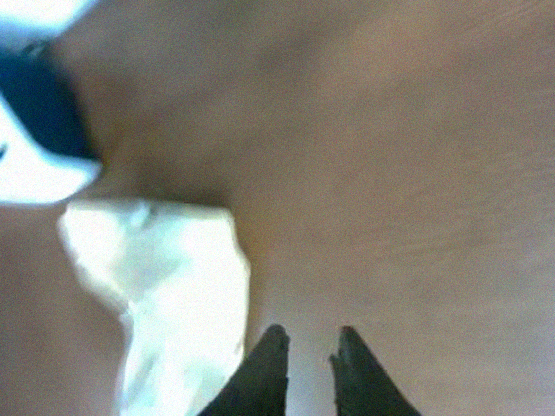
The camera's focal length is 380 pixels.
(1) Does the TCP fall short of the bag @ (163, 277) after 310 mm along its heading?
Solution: no
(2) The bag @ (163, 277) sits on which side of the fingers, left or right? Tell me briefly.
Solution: Pretty sure it's left.
